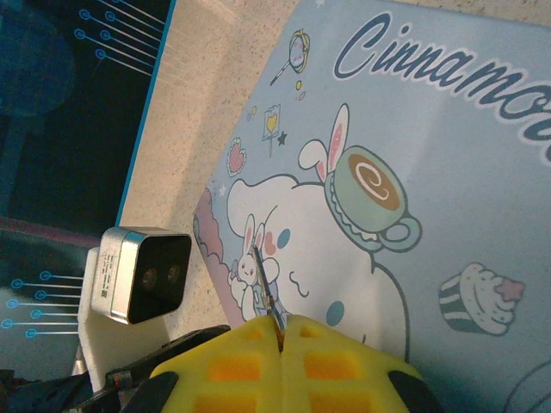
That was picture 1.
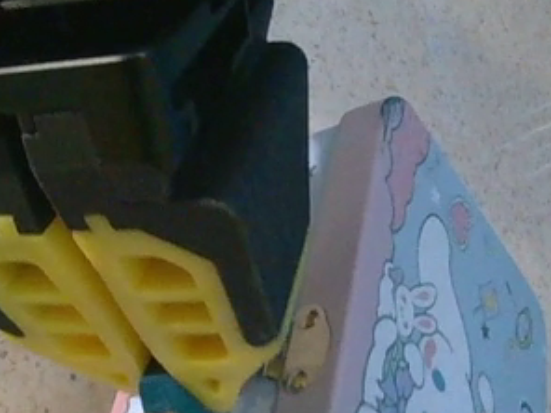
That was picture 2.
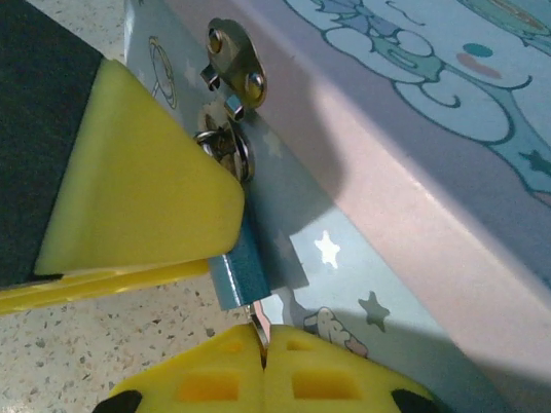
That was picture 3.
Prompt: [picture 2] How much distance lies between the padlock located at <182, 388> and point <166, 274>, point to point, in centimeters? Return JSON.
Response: {"estimate_cm": 3.6}

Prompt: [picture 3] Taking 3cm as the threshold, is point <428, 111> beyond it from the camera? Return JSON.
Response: {"estimate": true}

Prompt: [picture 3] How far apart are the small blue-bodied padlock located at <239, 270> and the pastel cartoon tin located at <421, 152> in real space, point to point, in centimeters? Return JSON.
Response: {"estimate_cm": 4.5}

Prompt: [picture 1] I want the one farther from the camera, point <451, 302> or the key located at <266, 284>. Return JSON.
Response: {"estimate": "key located at <266, 284>"}

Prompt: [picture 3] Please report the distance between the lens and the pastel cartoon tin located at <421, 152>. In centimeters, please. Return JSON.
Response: {"estimate_cm": 5.4}

